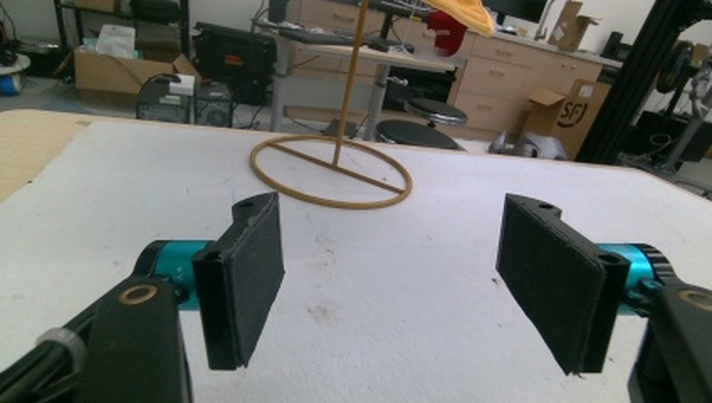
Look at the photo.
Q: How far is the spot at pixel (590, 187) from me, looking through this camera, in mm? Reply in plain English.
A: Measured from the camera, the spot at pixel (590, 187) is 483 mm away.
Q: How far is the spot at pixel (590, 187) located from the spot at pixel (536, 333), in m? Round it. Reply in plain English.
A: The distance separating the spot at pixel (590, 187) and the spot at pixel (536, 333) is roughly 0.35 m.
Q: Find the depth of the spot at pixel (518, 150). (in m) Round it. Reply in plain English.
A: The spot at pixel (518, 150) sits 2.38 m from the camera.
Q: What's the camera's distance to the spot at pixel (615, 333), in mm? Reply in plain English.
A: In camera coordinates, the spot at pixel (615, 333) has a depth of 226 mm.
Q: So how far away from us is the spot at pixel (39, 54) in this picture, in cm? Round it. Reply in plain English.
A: Looking through the camera, the spot at pixel (39, 54) is about 226 cm away.
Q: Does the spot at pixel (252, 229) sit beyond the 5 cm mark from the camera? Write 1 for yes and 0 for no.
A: 1
